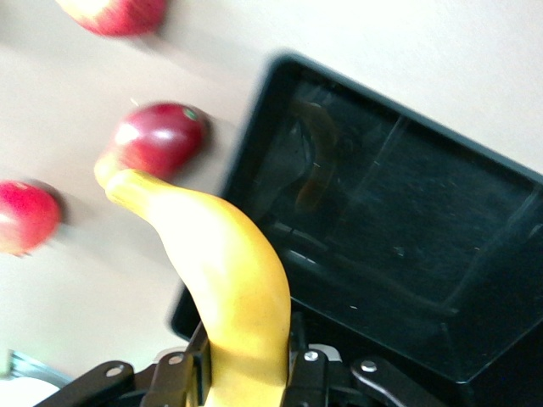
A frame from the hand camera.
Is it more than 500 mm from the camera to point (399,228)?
nope
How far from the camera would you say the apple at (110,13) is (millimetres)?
Maybe 225 mm.
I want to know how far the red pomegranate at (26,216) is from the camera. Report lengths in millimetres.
The depth is 341 mm.
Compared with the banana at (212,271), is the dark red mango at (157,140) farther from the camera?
yep
